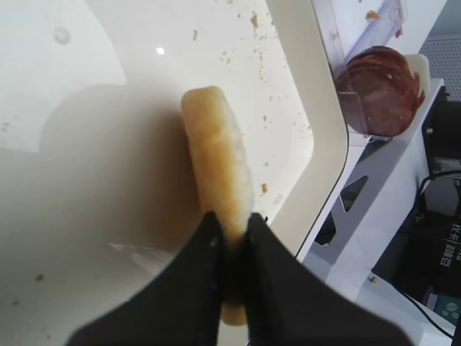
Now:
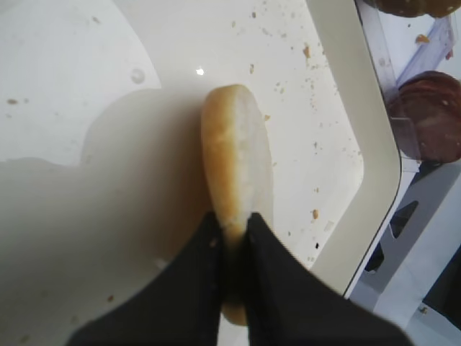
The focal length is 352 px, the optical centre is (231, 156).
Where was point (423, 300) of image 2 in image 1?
[372, 270]
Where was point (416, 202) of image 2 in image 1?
[366, 177]
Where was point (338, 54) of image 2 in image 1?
[287, 25]
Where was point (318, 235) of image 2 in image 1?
[268, 208]
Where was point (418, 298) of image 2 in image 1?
[368, 268]
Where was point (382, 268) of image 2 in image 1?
[334, 241]
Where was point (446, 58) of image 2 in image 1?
[396, 36]
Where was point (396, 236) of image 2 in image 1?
[347, 210]
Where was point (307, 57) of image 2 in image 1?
[256, 26]
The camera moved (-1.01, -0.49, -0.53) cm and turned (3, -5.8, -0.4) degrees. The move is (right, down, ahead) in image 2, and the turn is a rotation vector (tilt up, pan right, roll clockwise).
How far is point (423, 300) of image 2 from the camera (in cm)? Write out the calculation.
Same point in image 1: (372, 270)
Lens distortion: small
Without the rotation = (372, 270) rotated by (-3, 5.8, 0.4) degrees = (418, 298)
Disparity in x = 418 - 423 = -5 px, too small to triangulate
Depth ≈ 55.1 cm
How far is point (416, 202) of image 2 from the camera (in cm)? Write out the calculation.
Same point in image 1: (366, 177)
Lens distortion: small
Without the rotation = (366, 177) rotated by (-3, 5.8, 0.4) degrees = (409, 198)
Disparity in x = 409 - 416 = -7 px, too small to triangulate
Depth ≈ 42.2 cm
